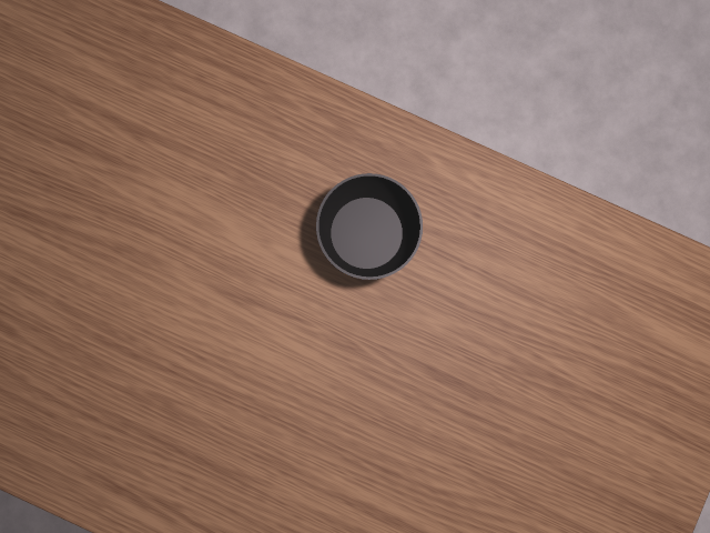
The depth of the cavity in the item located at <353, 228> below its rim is 0.076 m.
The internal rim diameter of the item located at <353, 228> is 0.124 m.
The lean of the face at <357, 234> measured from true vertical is 90°.
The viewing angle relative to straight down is 4°.
